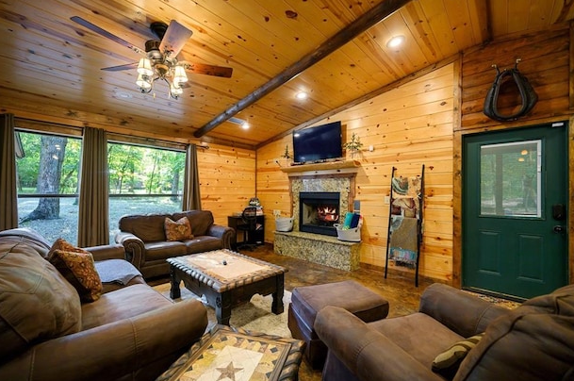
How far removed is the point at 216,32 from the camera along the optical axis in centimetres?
248

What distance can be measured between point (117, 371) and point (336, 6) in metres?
3.07

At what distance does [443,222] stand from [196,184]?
13.7ft

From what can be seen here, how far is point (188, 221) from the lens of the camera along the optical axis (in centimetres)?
421

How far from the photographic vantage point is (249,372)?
3.62 ft

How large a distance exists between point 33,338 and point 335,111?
177 inches

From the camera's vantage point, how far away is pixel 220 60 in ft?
9.51

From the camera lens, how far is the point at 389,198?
3810 millimetres

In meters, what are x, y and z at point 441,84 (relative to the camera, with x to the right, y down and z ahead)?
(2.10, -1.44, 3.40)

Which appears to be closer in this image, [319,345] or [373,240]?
[319,345]

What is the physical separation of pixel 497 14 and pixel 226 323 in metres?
4.12

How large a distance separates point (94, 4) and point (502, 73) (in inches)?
164

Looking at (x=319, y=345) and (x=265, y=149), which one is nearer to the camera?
(x=319, y=345)

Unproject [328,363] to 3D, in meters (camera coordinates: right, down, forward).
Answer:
(0.23, 0.97, 1.37)

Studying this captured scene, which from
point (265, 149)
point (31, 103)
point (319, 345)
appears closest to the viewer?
point (319, 345)

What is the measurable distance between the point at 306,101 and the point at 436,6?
2.05 m

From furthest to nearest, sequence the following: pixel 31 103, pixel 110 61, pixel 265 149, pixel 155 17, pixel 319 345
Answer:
pixel 265 149, pixel 31 103, pixel 110 61, pixel 155 17, pixel 319 345

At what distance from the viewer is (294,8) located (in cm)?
231

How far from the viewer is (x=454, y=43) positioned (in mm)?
3090

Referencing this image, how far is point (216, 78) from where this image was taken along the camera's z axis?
3.26 m

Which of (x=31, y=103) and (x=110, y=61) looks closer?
(x=110, y=61)

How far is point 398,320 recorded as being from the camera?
151cm

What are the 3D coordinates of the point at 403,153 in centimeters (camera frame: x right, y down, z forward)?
(173, -55, 370)
